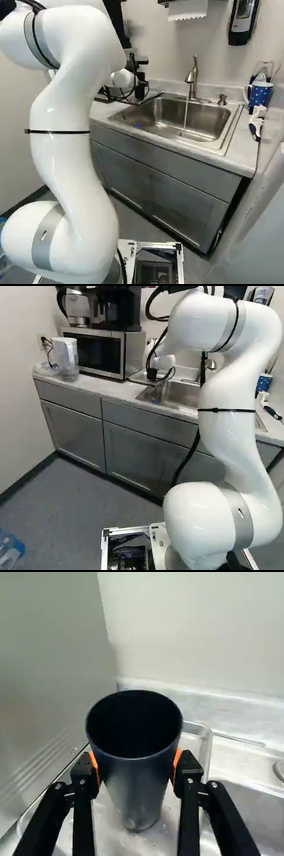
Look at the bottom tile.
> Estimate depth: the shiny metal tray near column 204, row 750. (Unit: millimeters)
Roughly 292 millimeters.
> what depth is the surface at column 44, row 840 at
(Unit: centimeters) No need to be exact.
About 8 centimeters.
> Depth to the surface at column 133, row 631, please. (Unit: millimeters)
Close to 336 millimeters.
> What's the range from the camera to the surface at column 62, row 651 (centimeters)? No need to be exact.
21 centimeters or so.
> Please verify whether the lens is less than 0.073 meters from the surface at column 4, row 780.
No.
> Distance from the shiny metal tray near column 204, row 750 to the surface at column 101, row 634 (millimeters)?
Roughly 305 millimeters.
